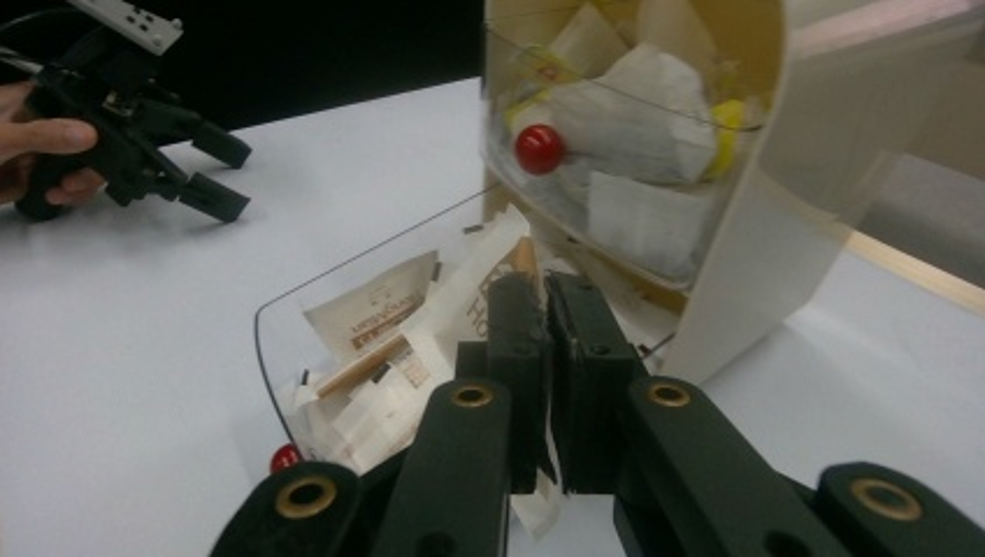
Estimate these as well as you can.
Question: The red knob width?
Answer: 0.6 inches

Question: Please tell me whether the red knob or the packets is farther from the camera.
A. the red knob
B. the packets
Answer: B. the packets

Question: If you stretched a string from the box at (802, 175) straight to the red knob at (540, 147), how long would it be?
A. 1.0 inches
B. 1.5 inches
C. 3.4 inches
D. 2.3 inches
Answer: C. 3.4 inches

